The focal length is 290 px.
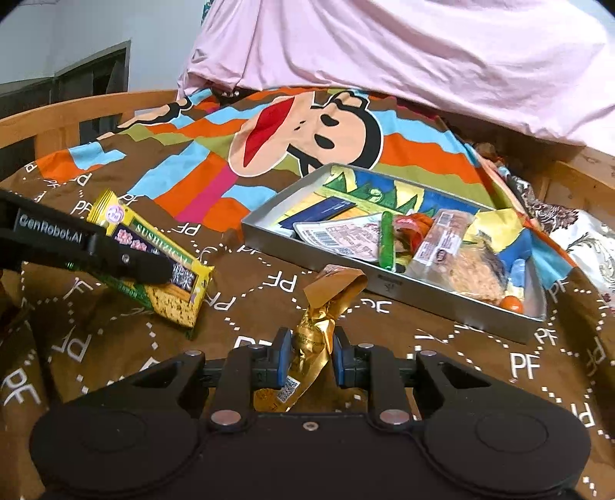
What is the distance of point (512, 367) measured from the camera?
195mm

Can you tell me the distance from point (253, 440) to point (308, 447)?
0.011 metres

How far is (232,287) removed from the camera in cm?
26.7

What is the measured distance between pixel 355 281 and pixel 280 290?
14.5cm

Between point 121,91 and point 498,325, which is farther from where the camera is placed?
point 121,91

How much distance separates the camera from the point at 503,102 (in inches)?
19.25

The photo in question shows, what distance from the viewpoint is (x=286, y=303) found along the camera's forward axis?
0.259 m

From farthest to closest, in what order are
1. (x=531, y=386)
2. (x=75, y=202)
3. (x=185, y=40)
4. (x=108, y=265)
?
1. (x=185, y=40)
2. (x=75, y=202)
3. (x=531, y=386)
4. (x=108, y=265)

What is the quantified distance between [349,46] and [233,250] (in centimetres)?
69.2

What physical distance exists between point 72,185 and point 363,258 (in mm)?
401

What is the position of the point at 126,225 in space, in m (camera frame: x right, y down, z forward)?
(-0.110, -0.024, 0.144)

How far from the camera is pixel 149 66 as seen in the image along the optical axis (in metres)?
0.972

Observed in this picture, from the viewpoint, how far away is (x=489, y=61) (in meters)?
0.447

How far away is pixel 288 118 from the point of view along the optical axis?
554mm

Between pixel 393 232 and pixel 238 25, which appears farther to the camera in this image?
pixel 238 25

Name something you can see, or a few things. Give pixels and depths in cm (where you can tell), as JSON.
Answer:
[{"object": "patterned white cloth", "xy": [587, 230]}, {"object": "gold foil snack", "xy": [320, 327], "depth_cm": 13.4}]

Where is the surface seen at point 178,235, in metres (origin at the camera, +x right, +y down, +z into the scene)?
(-0.159, -0.036, 0.315)

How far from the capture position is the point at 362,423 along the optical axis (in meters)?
0.055
